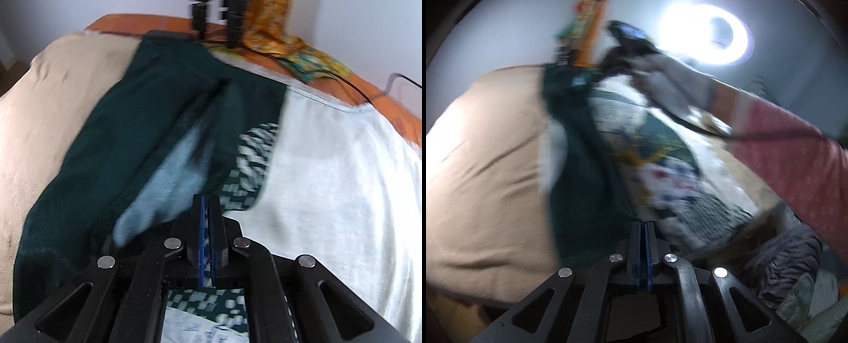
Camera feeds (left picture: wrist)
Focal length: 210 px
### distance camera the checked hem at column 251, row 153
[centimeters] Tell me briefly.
Maybe 15.1cm.

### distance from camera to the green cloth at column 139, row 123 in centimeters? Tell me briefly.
Roughly 15.4cm.

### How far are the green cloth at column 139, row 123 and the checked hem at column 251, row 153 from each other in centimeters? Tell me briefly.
Roughly 8.8cm in a straight line.

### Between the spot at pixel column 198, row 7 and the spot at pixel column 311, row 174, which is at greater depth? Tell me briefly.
The spot at pixel column 198, row 7 is the more distant one.

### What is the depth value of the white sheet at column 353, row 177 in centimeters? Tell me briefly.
Roughly 14.5cm from the viewpoint.

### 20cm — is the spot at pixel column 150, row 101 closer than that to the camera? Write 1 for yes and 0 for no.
1

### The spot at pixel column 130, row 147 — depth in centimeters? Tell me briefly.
About 14.7cm from the camera.

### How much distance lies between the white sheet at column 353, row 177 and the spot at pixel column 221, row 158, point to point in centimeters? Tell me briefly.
~11.3cm

